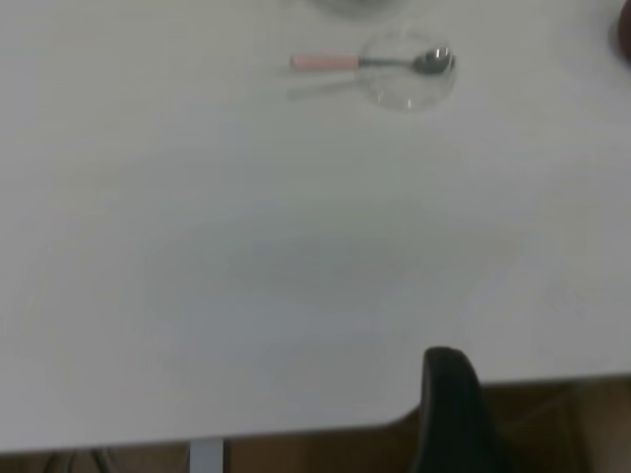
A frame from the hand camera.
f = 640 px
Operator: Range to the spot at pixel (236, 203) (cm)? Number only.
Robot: 52.0
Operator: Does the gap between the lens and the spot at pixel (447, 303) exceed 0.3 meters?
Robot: Yes.
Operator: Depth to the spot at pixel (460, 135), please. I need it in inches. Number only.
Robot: 21.2
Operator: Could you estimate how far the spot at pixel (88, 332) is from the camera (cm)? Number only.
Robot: 48.0
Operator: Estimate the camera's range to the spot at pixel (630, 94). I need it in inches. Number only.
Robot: 21.5
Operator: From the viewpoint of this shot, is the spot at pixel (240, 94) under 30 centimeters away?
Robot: No.
